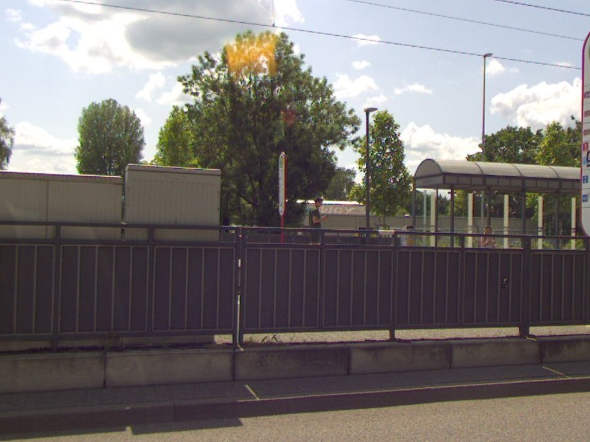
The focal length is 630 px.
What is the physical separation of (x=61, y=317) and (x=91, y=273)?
1.26 ft

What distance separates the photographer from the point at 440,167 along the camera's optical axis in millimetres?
18364

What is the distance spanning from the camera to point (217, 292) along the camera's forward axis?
5215 millimetres

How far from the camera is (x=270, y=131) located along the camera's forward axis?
50.3m

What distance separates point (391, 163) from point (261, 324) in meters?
34.5

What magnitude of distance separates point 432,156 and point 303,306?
14.2m

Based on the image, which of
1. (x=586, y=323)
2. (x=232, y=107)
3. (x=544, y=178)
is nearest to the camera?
(x=586, y=323)

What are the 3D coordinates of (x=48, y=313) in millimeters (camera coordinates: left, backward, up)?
(1870, -4803, -676)

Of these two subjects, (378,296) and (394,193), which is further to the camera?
(394,193)

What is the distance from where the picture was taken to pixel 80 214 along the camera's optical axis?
194 inches

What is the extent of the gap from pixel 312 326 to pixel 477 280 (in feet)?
5.58

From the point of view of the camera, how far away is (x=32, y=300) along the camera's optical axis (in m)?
4.73

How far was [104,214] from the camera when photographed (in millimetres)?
4987

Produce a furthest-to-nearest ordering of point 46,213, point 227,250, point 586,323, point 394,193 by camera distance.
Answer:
point 394,193 → point 586,323 → point 227,250 → point 46,213

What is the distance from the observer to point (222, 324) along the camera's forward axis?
5.22 meters

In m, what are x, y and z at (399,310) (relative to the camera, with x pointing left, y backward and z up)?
(-0.96, -5.72, -0.79)

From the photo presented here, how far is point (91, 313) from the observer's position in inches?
192

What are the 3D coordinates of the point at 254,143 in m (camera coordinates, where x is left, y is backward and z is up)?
(3.04, -48.17, 5.73)

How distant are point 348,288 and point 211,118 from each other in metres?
44.7

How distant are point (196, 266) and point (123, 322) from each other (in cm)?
71

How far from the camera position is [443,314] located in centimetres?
586

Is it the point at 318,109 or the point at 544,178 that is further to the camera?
the point at 318,109

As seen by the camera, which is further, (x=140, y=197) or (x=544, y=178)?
(x=544, y=178)
